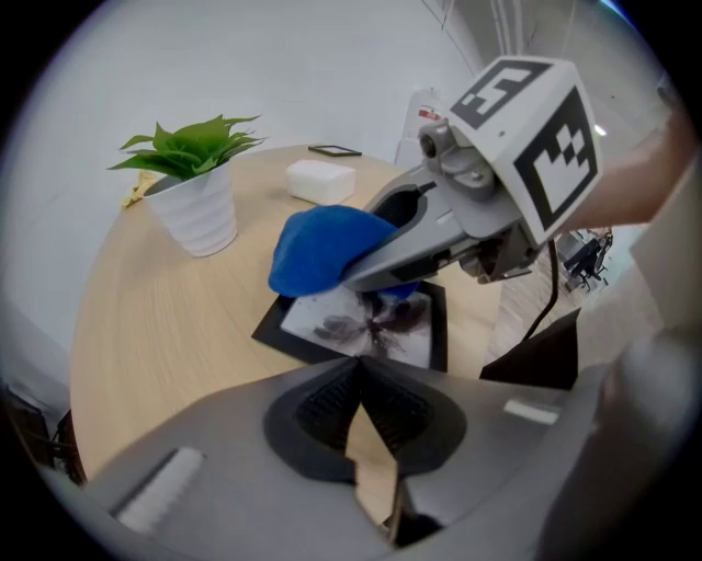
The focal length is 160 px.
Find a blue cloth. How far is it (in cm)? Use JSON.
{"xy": [320, 238], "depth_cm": 11.3}
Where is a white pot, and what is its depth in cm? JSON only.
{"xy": [205, 225], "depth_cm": 14.1}
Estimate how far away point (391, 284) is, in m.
0.123
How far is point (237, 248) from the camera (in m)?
0.185
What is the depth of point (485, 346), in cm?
13.9
